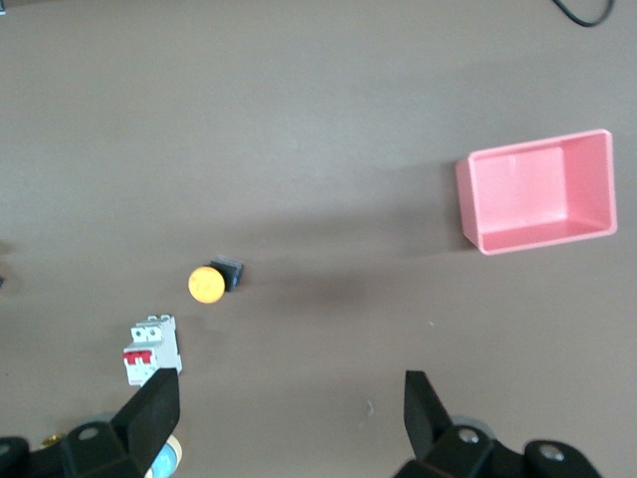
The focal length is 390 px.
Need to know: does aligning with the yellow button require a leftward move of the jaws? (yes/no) yes
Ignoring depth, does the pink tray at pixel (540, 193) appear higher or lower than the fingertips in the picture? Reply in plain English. In the picture, the pink tray at pixel (540, 193) appears higher than the fingertips.
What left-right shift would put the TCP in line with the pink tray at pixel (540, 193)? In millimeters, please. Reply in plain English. 281 millimeters to the right to line up with the pink tray.
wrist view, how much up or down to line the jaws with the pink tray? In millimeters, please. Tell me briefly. A correction of 81 millimeters up.
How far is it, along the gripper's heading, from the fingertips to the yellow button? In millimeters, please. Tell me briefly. Something like 243 millimeters.
